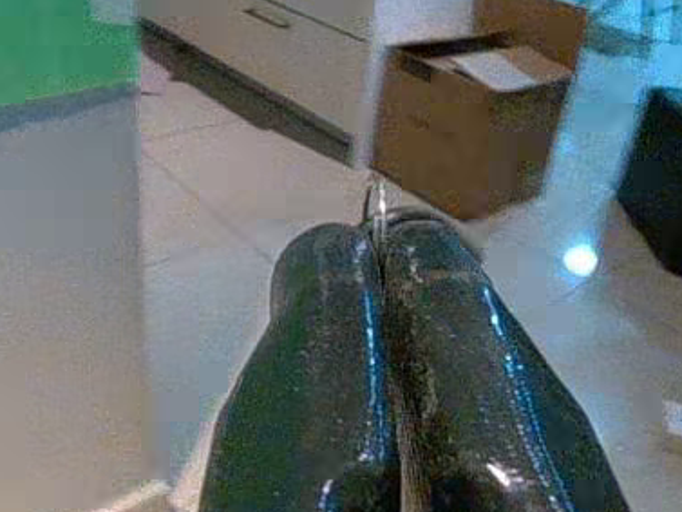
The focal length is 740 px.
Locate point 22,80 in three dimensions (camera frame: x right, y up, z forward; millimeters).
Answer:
(-242, 133, 538)

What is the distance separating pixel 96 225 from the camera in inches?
25.90

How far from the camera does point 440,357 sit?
67mm

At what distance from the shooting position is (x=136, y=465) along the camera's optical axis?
0.860m

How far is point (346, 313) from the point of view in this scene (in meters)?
0.073

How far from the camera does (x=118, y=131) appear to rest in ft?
2.028

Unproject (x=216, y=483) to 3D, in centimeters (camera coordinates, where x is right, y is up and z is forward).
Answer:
(-1.1, -2.0, 6.4)

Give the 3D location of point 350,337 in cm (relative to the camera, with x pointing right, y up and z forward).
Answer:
(0.1, -0.8, 7.0)

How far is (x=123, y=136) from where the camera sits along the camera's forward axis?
0.626 meters

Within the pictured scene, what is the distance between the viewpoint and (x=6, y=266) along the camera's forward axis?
622mm

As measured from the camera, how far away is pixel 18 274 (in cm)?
63.3

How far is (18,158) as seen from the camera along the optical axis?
574mm

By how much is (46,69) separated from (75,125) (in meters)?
0.057
